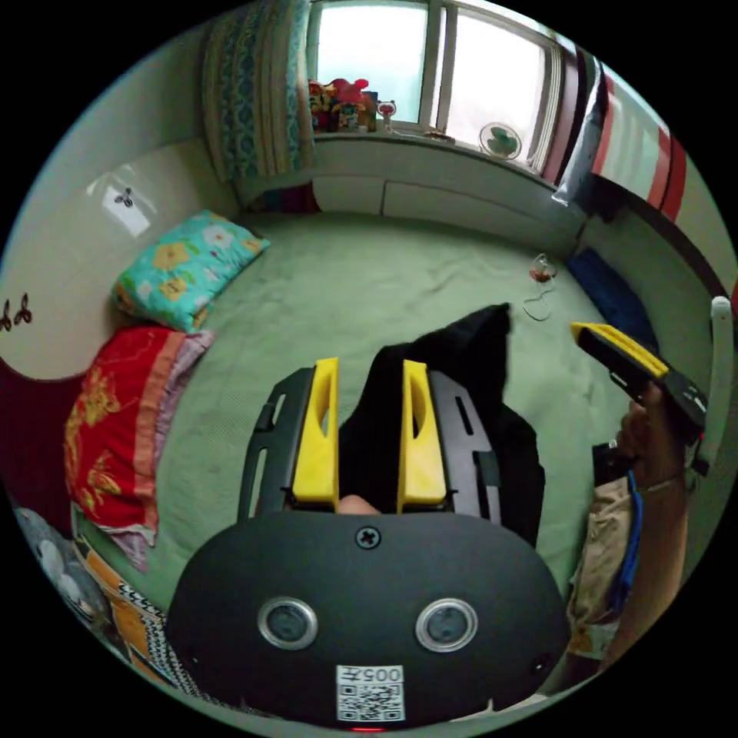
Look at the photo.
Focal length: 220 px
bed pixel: (345, 285)
